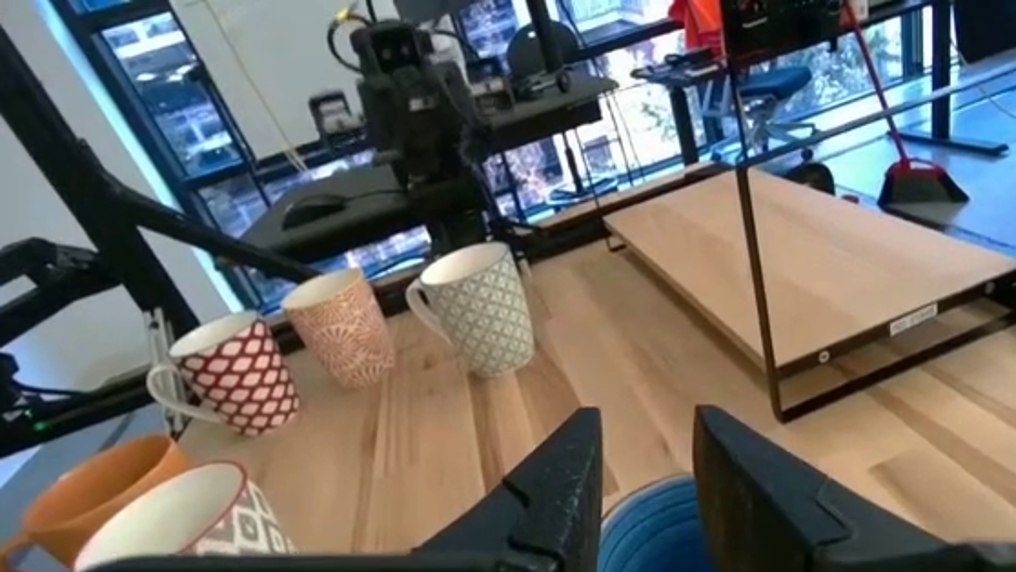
[request] Going by the picture, should the red-and-white checked mug @ (228, 361) be shifted left or right to make it more off-centre?
[reply] left
[request] The red-and-white checked mug @ (228, 361) sits toward which compass direction, east or west, if this photo was taken with the camera level and looking north?
[reply] west
[request] Would taping a card over the left half of the image leave the patterned mug @ (330, 306) mostly uncovered?
[reply] no
